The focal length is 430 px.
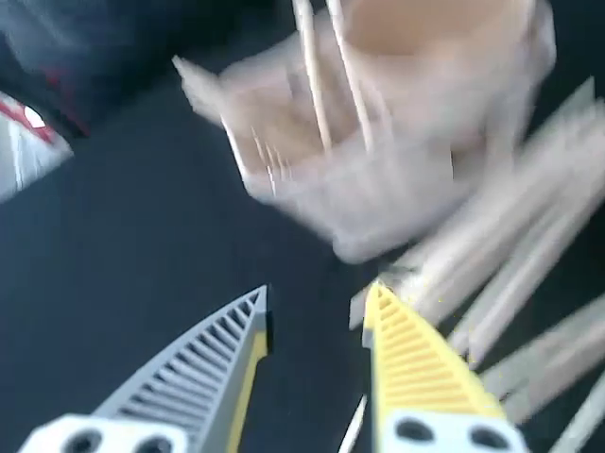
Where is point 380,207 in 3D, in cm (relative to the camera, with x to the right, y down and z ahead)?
(6.5, -1.0, 31.6)

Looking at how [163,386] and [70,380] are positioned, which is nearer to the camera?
[163,386]

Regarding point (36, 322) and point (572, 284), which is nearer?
point (572, 284)

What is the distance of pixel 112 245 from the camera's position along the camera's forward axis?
1.411 feet

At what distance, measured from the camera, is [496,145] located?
307 millimetres

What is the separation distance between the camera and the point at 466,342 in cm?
29.0

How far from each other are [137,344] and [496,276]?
1.010 ft

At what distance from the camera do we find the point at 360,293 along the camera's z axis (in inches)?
12.73

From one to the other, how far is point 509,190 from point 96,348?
1.257ft

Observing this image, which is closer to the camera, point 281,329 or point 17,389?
point 281,329

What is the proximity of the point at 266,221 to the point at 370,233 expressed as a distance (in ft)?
0.30

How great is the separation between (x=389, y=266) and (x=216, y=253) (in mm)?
152

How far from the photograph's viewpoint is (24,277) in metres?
0.47

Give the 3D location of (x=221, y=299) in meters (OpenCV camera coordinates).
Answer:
(-0.061, 0.068, 0.369)

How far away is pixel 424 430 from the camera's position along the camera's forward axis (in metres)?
0.07

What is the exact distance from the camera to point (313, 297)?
1.107 ft

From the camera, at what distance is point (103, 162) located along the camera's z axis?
1.502ft
